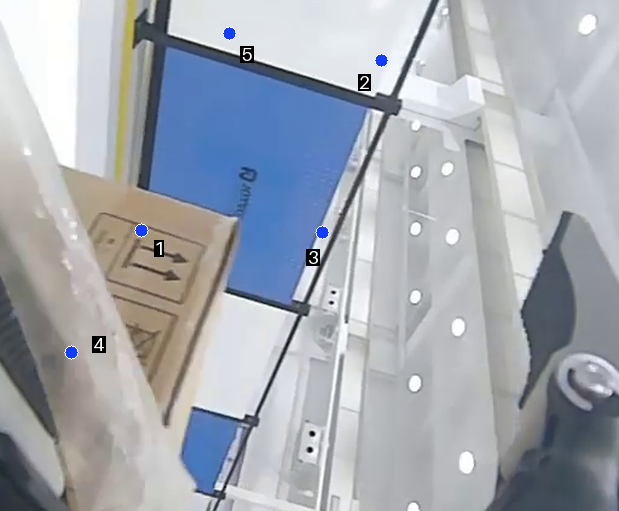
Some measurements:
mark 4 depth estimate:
0.11 meters
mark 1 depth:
0.25 meters
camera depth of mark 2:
2.31 meters
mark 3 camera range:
3.12 meters
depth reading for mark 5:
2.30 meters
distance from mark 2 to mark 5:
0.64 meters
